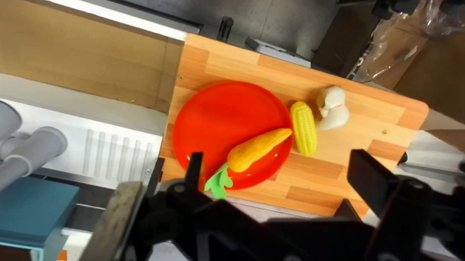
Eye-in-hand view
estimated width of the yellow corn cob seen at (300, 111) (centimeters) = 3.3
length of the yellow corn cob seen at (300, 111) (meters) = 0.091
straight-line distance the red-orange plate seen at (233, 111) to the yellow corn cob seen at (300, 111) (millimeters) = 103
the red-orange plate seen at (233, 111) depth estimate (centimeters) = 41.9
